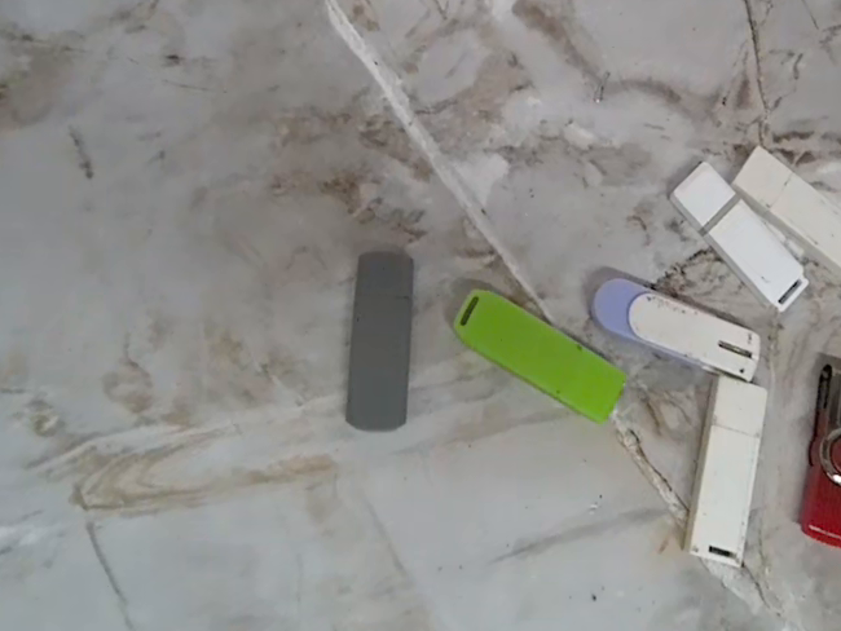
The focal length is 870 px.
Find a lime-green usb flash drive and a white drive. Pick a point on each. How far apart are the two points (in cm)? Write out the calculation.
Lime-green usb flash drive: at (502, 334), depth ≈ 28.1 cm
White drive: at (787, 198), depth ≈ 31.0 cm
Offset across the image ≈ 10.8 cm
Depth offset = 31.0 − 28.1 = 2.9 cm
Distance = √(offset across the image² + depth offset²) = √(10.8² + 2.9²) = 11.2 cm
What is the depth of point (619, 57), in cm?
32.0
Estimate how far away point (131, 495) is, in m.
0.262
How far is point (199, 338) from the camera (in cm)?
27.5
